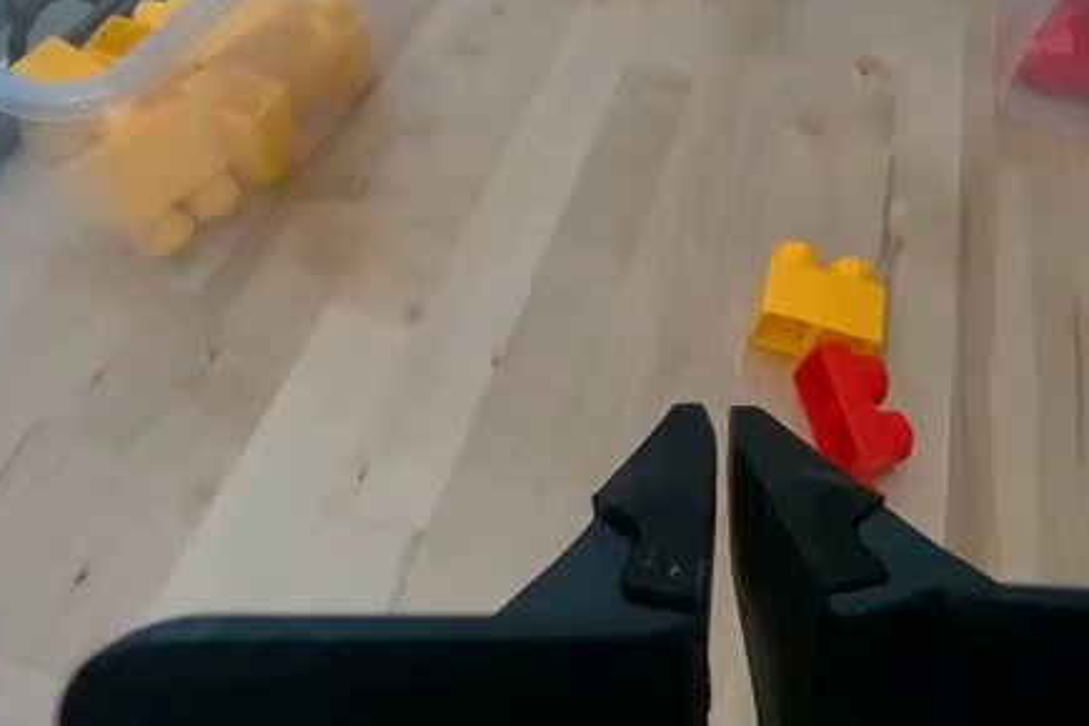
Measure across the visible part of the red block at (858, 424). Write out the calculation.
True span ≈ 6.8 cm
Edge pixels: (822, 344), (880, 471)
Apparent span = √((880 − 822)² + (471 − 344)²) = 140 px
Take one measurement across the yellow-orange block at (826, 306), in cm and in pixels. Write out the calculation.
True span ≈ 6.5 cm
Edge pixels: (763, 290), (884, 322)
Apparent span = √((884 − 763)² + (322 − 290)²) = 125 px
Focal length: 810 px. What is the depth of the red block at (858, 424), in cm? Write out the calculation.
Distance = focal length × true span ÷ apparent span = 810 × 6.8 ÷ 140 = 39.3 cm
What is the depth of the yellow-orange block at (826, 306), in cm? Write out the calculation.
Distance = focal length × true span ÷ apparent span = 810 × 6.5 ÷ 125 = 42.1 cm
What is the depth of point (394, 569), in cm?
35.5
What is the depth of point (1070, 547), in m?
0.398
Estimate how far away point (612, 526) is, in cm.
7.2
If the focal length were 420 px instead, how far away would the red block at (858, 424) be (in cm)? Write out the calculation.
Distance = focal length × true span ÷ apparent span = 420 × 6.8 ÷ 140 = 20.4 cm
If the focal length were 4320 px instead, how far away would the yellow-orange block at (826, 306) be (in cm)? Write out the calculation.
Distance = focal length × true span ÷ apparent span = 4320 × 6.5 ÷ 125 = 224.6 cm
